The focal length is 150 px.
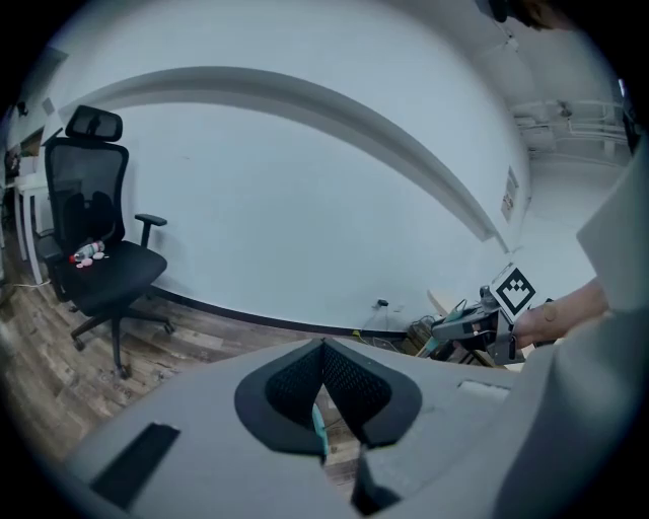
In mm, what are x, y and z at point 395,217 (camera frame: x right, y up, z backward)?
(486, 294, -951)

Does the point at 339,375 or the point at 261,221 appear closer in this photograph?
the point at 339,375

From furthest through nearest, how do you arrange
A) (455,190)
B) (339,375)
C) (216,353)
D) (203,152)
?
(455,190) > (216,353) > (203,152) > (339,375)

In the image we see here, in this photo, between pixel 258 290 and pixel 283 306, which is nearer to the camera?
pixel 258 290

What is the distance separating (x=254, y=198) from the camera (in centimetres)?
75.8

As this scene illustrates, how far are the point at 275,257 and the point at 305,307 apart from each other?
43.7 centimetres

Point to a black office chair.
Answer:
(101,264)

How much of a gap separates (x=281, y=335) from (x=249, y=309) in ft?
0.975

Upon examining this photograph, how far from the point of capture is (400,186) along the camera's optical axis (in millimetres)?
871

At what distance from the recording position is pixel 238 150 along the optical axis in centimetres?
64.6

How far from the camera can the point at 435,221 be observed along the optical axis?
102.0 cm

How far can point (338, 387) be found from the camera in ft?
0.266

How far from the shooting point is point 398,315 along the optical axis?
52.90 inches

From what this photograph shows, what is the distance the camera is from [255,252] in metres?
0.875

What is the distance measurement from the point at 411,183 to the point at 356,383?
1.145m

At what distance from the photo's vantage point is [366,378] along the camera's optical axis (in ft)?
0.207

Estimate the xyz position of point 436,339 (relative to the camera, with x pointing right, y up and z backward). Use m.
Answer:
(0.217, -0.149, -0.236)

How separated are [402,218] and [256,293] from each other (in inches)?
43.85
